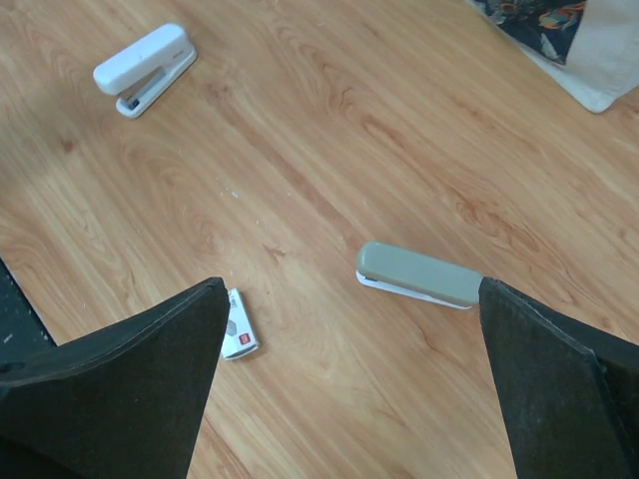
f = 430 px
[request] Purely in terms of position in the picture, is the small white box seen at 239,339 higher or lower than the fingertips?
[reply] Lower
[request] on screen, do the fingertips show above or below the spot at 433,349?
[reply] Above
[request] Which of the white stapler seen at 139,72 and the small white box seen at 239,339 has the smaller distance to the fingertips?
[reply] The small white box
